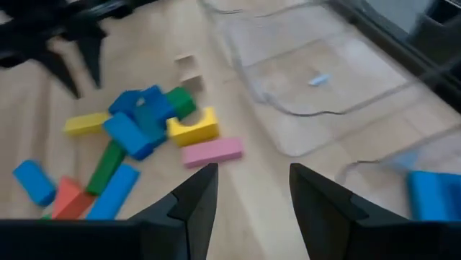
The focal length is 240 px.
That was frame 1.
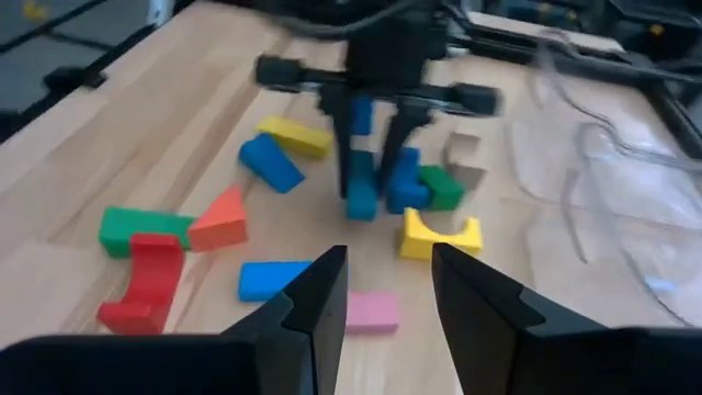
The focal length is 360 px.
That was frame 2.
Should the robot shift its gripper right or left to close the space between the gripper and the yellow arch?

Right

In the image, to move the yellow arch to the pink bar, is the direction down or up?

Down

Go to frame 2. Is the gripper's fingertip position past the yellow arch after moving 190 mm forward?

Yes

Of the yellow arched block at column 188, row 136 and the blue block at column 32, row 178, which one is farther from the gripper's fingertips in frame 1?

The blue block

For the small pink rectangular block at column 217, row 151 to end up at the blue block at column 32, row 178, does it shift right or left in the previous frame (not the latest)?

Left

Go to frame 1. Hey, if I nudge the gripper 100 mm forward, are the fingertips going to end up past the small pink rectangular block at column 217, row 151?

No

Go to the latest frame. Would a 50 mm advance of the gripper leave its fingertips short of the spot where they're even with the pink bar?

Yes

